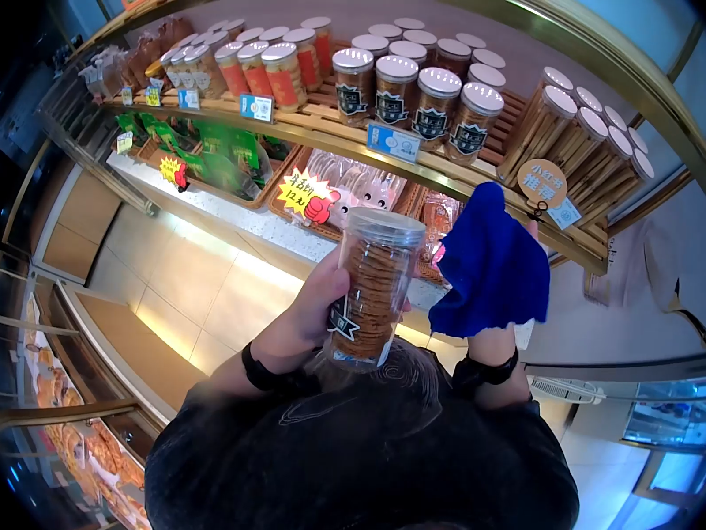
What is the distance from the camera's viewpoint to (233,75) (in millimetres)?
421

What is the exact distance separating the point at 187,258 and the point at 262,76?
1.712 m

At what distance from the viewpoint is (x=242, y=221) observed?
0.849 metres

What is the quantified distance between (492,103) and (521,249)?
0.762 ft

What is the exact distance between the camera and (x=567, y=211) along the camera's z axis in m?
0.345

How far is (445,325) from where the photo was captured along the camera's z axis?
28.9 cm

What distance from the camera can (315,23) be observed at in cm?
38.6

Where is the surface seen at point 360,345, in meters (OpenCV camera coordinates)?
(0.007, 0.072, 0.239)

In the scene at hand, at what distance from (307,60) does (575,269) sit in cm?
113.0

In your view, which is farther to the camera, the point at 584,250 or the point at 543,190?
the point at 584,250

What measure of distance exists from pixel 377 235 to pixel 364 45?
367 mm

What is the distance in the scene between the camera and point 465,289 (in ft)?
0.805

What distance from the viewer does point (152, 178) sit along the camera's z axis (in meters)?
0.972

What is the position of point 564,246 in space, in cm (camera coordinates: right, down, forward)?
(41.2, -3.4, 41.2)

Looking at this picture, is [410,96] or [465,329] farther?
[410,96]

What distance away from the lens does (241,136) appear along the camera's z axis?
2.274 ft

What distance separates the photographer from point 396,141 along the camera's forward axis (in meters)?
0.419

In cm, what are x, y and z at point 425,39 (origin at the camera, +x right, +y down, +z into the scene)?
(13.0, -41.1, 35.8)

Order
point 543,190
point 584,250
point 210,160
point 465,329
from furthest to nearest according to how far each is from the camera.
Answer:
1. point 210,160
2. point 584,250
3. point 543,190
4. point 465,329

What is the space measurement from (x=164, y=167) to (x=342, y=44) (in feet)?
2.610

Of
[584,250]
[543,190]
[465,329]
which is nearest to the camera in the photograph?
[465,329]

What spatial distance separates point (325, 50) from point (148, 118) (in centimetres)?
97.4

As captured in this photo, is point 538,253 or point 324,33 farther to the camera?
point 324,33
